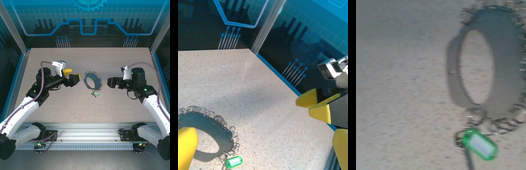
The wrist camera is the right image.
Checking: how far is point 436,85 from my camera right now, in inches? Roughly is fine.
15 in.
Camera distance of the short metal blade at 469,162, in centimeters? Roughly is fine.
32 cm.
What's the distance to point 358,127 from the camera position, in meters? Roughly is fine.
0.44 m.
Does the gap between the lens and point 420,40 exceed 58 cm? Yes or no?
No.
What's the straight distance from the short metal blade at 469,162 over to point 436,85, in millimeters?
121 mm.
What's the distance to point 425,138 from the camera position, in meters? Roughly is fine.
0.36 m.
